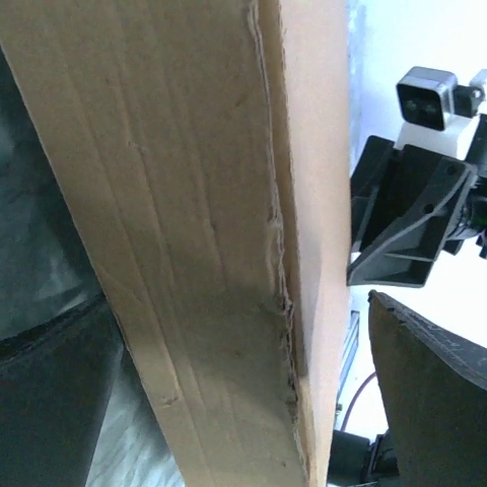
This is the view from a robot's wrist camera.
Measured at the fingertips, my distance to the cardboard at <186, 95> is 8.1 cm.
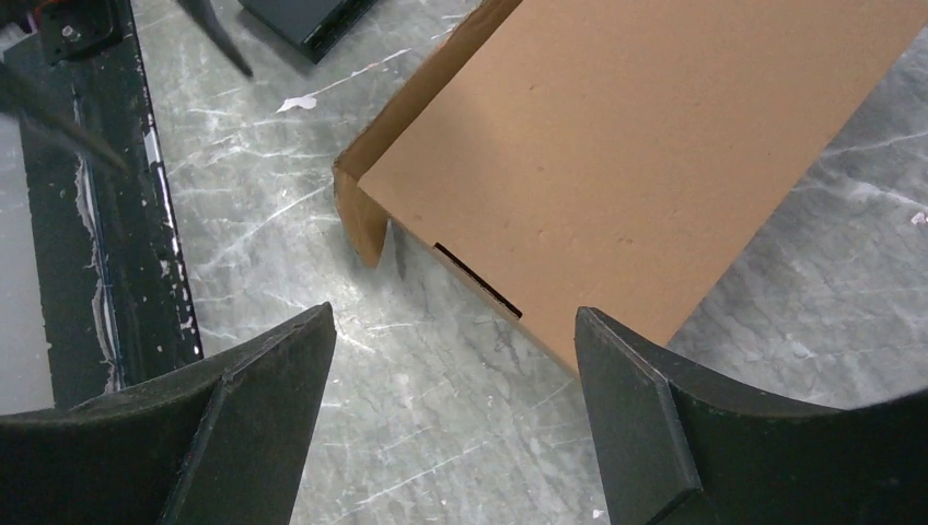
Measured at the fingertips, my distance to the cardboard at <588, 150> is 14.4 cm.
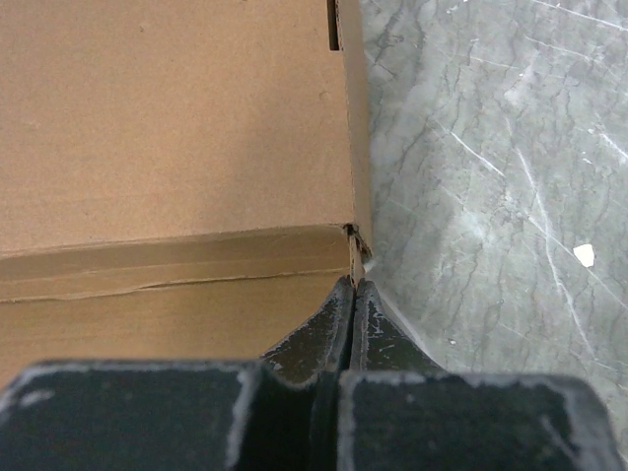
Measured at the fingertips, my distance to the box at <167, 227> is 6.5 cm.
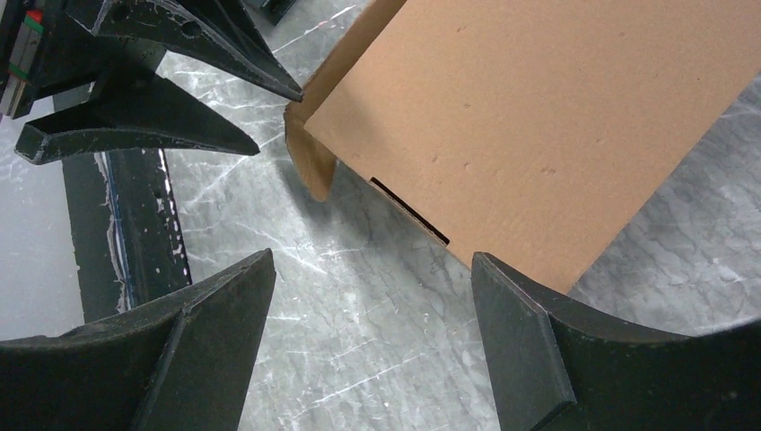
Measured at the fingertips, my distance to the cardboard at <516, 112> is 12.4 cm.
